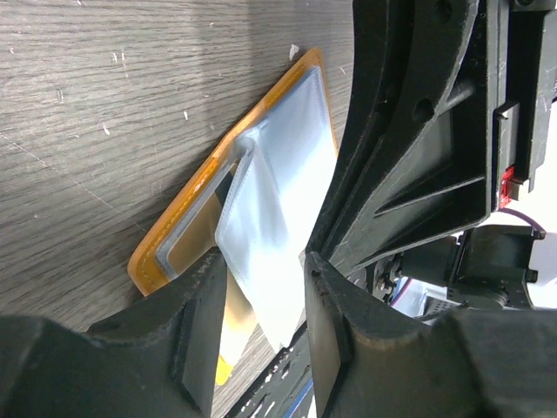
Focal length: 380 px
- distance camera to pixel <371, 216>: 15.8 centimetres.
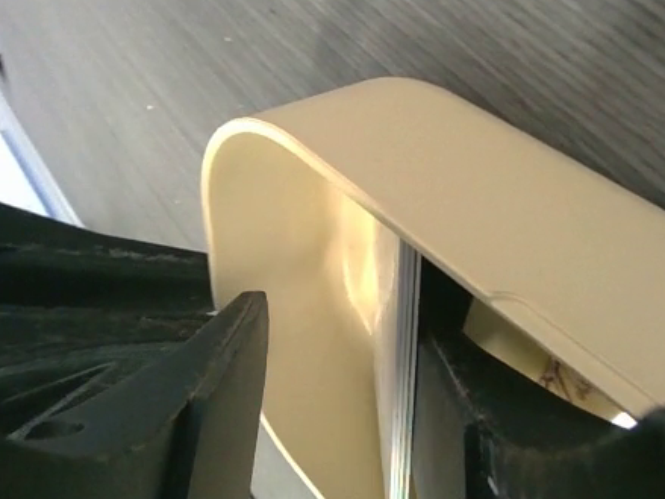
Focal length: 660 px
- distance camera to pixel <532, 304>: 8.2 centimetres.
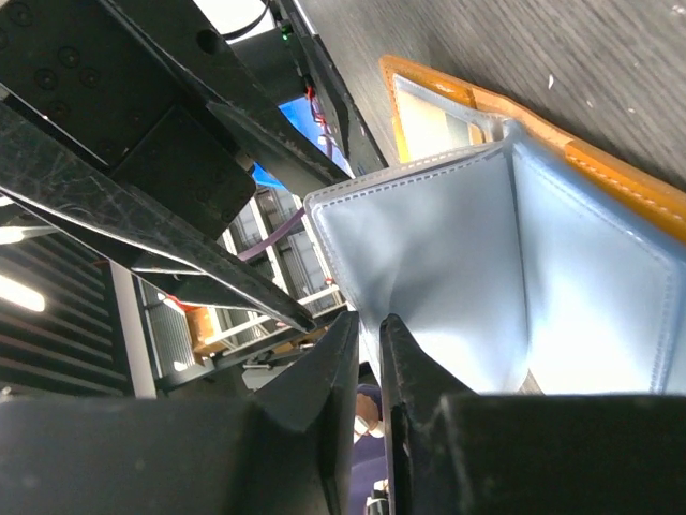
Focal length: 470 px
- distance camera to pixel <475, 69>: 13.3 centimetres.
